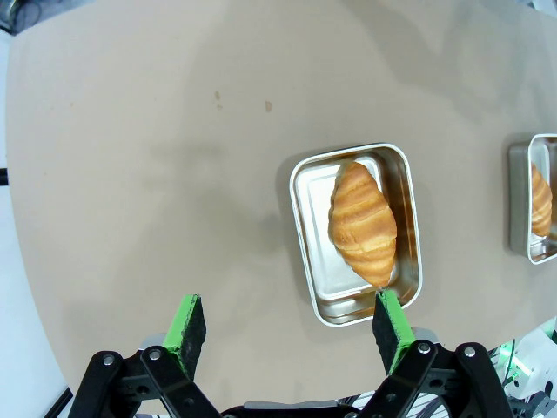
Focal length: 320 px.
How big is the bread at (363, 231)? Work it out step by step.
Physical size ~ 12.5 cm
Edge pixels: (363, 166), (363, 279)
Size in the image = 279 - 166 = 113 px
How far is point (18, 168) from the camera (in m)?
0.324
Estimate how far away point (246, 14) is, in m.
0.323
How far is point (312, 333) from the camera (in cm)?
38.2
